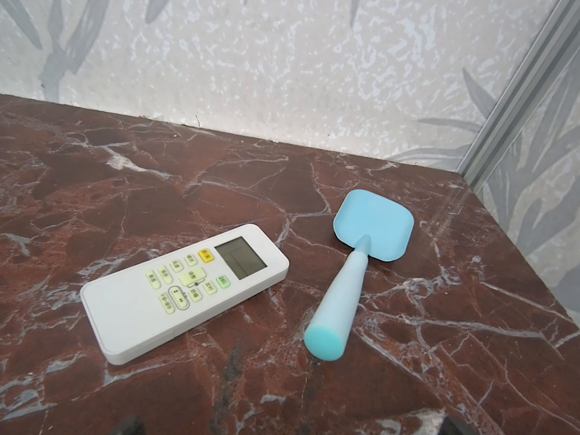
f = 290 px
If every pixel's x is replaced by image width minus x, does the light blue spatula at (373, 222) then sit to the left or right of the white remote control at (161, 297)? left
Assuming identical actual sizes, which would cover fewer pixels: the white remote control at (161, 297) or the light blue spatula at (373, 222)? the light blue spatula
Once the picture is given a quarter turn to the right, is the light blue spatula at (373, 222) positioned lower or higher than the white remote control at (161, 297)? lower
